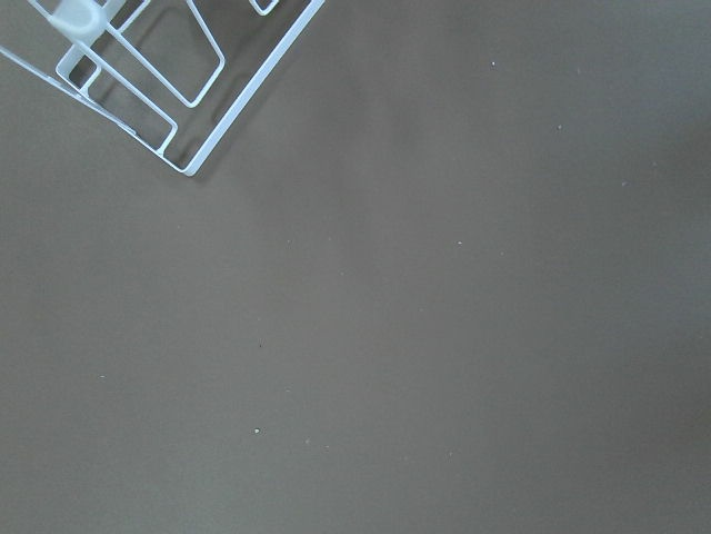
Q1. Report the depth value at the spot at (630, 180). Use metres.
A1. ~0.366 m

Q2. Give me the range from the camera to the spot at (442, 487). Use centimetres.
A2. ~37.1 cm

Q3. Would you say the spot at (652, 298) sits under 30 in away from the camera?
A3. Yes

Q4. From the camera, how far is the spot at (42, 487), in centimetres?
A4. ~39.6 cm

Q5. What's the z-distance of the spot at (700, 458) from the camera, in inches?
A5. ~14.0 in

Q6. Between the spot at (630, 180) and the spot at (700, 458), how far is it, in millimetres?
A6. ~200 mm

